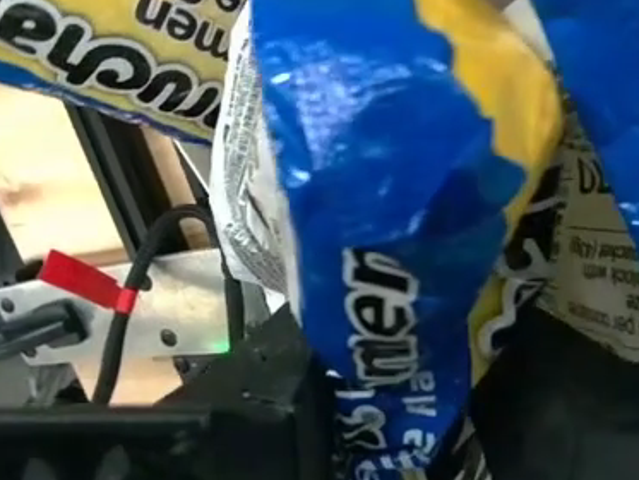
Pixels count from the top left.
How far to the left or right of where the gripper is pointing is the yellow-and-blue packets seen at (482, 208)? Right 0.4 centimetres
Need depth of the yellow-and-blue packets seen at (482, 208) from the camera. About 5.7 centimetres
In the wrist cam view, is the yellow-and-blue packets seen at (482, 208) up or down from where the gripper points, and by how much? Up 3.5 centimetres
